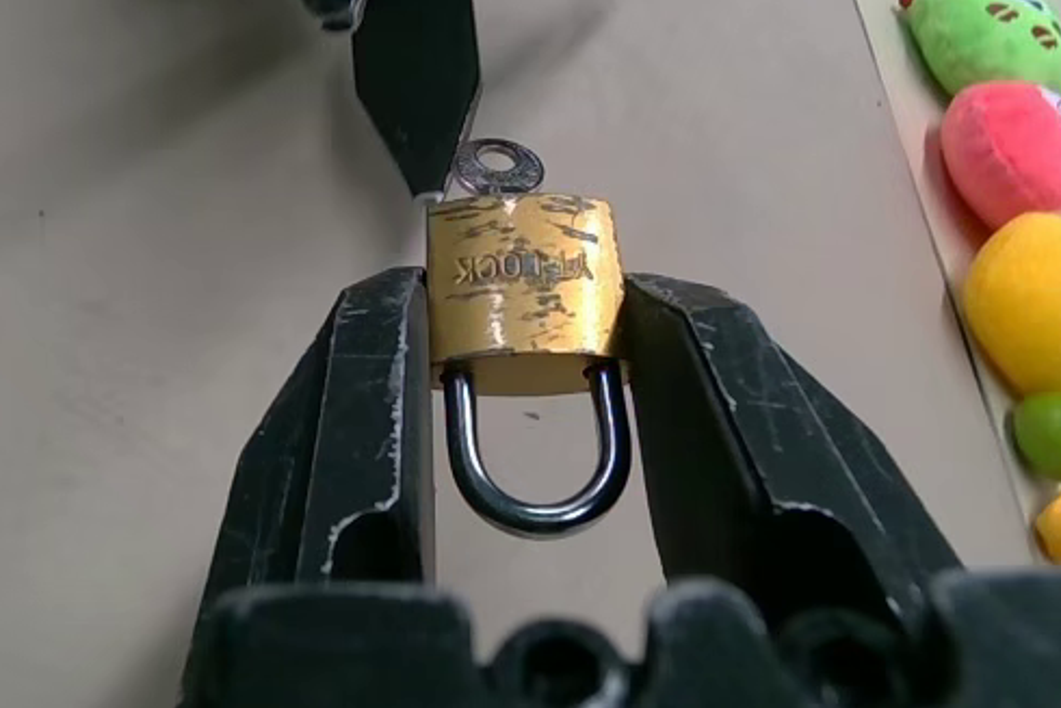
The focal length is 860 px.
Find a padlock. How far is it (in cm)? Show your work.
Location: (525, 273)
Edges: (521, 196), (535, 536)
Span in the image = √((535 - 521)² + (536 - 196)²) = 340 px
Physical span ≈ 3.8 cm
Distance from the camera = focal length × physical span / span in the image = 860 × 3.8 / 340 = 9.6 cm
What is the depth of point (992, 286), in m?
0.294
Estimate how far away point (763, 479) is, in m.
0.063
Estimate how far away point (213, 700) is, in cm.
4.5
